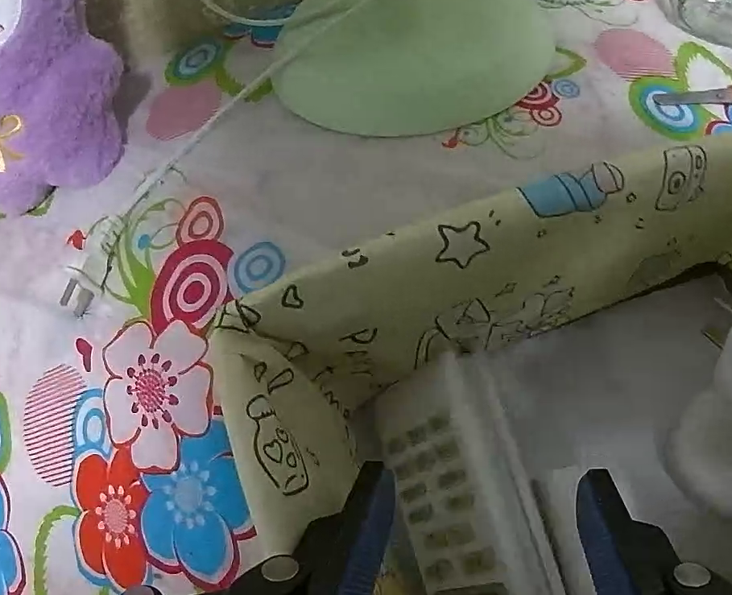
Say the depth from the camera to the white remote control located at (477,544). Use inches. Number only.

5.5

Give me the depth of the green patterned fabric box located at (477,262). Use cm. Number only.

12.1

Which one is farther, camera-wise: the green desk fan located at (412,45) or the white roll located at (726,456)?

green desk fan

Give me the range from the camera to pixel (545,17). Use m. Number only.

0.273

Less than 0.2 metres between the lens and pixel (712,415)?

Yep.

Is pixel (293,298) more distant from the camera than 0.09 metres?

Yep.

